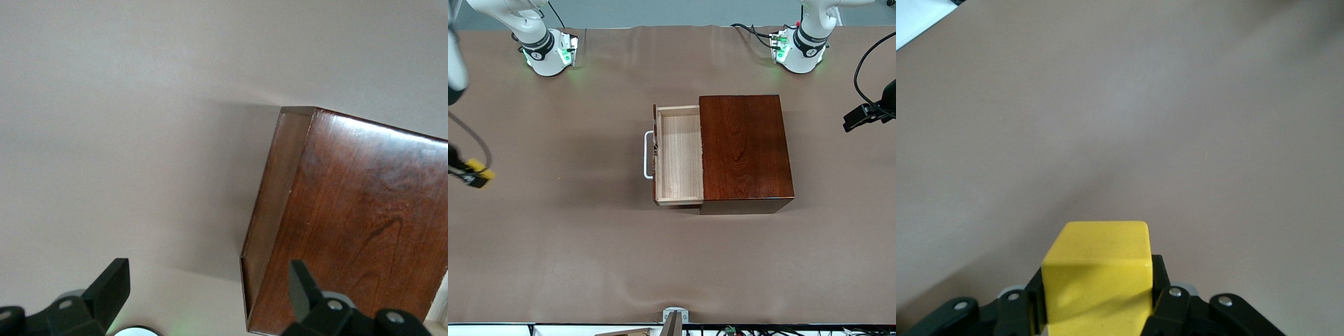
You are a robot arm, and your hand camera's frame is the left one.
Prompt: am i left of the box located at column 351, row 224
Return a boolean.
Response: True

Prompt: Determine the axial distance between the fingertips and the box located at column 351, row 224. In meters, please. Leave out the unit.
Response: 0.207

